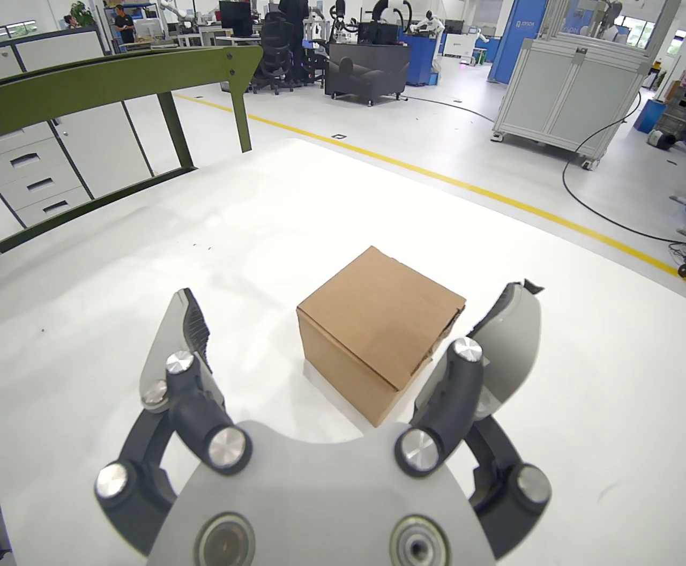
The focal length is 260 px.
I want to know how far pixel (310, 24) is from the camera. Answer in m. Roughly is fine.
=> About 3.9m
I want to know how far pixel (379, 28) is from the camera. Answer in m. Roughly is fine.
=> About 3.1m
I want to know how far pixel (550, 142) is from the camera. Answer in m. Roughly is fine.
=> About 2.2m
I want to know how far pixel (387, 156) is from the camera. Answer in m. Roughly is fine.
=> About 2.2m
I want to know how far pixel (185, 335) is from the camera. Answer in m. Roughly is fine.
=> About 0.1m
I want to know how far pixel (297, 37) is from the camera. Answer in m. Roughly is fine.
=> About 3.6m
what depth is pixel (557, 439) at
Answer in m. Roughly is fine.
=> About 0.2m
